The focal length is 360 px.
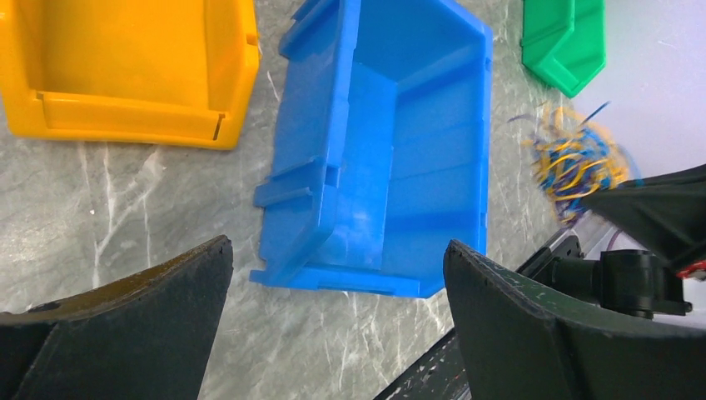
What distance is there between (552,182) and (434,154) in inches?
3.98

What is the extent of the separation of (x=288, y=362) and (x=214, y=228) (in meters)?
0.126

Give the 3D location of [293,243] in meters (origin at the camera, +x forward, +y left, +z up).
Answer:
(0.219, 0.036, -0.025)

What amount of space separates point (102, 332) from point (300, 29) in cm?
25.9

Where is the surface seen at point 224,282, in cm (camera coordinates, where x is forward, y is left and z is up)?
(13.8, 4.9, -3.1)

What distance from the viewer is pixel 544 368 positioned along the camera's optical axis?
0.071 m

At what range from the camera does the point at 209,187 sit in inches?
10.70

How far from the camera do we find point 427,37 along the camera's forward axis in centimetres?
32.0

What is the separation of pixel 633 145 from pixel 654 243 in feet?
1.571

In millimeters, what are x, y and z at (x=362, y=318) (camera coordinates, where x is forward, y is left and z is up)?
(342, -10, -111)

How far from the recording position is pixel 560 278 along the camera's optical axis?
52.3 centimetres

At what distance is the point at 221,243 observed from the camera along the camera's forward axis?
0.135 meters

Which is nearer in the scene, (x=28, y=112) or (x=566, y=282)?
(x=28, y=112)

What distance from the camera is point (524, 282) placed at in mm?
96

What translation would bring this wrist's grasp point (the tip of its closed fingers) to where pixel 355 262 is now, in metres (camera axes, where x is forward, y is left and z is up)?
(0.195, -0.010, -0.040)

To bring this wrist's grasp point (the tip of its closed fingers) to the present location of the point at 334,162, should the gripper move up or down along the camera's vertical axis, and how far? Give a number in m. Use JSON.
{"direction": "up", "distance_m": 0.040}

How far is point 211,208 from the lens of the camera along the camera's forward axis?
271 mm

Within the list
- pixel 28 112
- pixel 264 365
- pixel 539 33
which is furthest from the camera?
pixel 539 33

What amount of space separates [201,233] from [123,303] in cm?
19.6

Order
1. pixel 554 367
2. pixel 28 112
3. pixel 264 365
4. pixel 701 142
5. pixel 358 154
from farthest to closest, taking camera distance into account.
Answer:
1. pixel 701 142
2. pixel 358 154
3. pixel 264 365
4. pixel 28 112
5. pixel 554 367

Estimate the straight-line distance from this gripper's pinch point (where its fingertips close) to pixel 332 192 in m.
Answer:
0.060

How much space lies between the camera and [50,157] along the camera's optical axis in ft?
0.714

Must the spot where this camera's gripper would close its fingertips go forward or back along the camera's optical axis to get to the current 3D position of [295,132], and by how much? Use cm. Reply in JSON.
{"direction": "forward", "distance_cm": 11.5}

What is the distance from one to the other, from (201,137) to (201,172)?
0.126 feet

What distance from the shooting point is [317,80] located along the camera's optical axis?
244 mm
